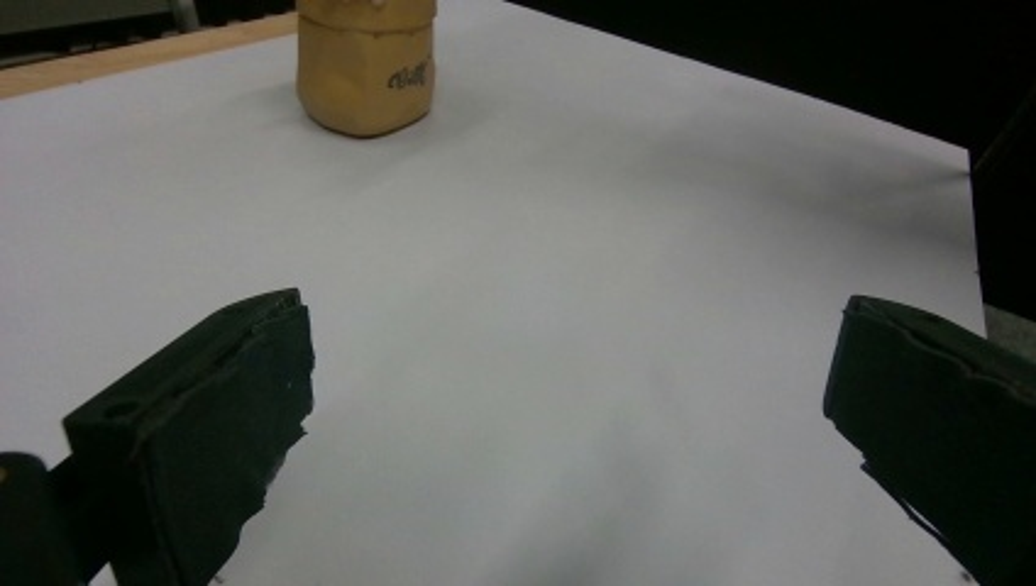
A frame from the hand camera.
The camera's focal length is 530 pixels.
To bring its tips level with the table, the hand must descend 0.075 m.
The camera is 0.154 m above the table.
